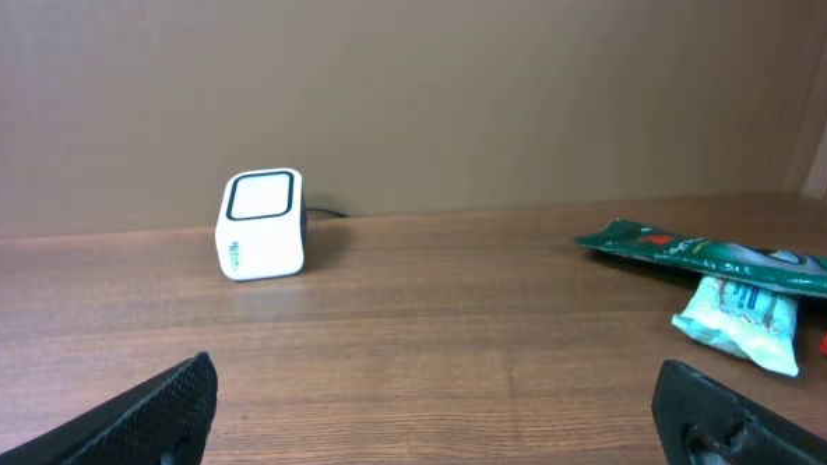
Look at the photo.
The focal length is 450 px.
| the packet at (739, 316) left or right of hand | Right. |
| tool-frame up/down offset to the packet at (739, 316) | 151 mm down. |
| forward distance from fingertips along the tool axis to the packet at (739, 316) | 223 mm. |
